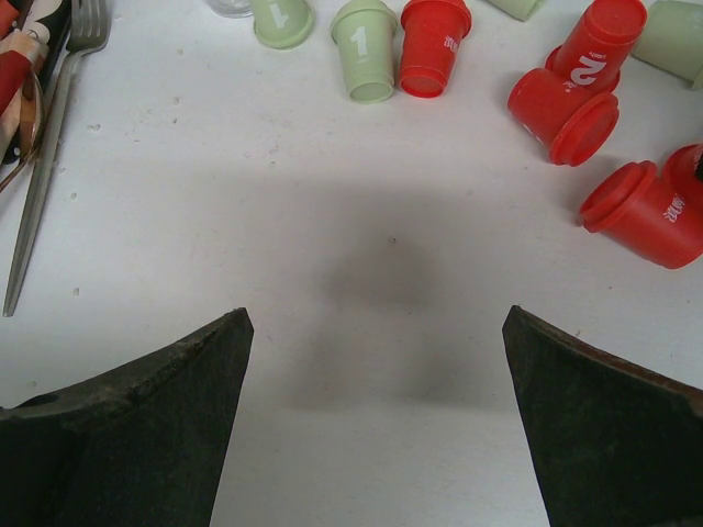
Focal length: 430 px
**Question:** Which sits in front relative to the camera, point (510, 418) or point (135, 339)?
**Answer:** Point (510, 418)

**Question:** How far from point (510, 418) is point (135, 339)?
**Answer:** Approx. 18.3 centimeters

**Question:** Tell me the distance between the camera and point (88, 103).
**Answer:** Approx. 26.0 centimeters

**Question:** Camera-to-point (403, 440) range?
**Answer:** Approx. 18.8 centimeters

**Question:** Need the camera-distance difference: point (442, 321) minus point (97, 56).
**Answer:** Approx. -6.9 centimeters

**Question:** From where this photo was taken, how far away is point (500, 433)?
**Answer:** Approx. 18.4 centimeters

